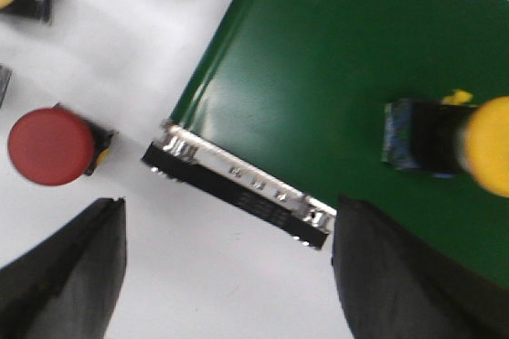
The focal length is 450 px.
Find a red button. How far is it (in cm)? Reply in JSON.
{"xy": [51, 145], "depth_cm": 21.2}
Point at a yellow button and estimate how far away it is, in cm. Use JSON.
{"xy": [495, 127], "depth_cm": 17.3}
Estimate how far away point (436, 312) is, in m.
0.073
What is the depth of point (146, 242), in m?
0.295
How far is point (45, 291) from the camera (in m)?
0.073
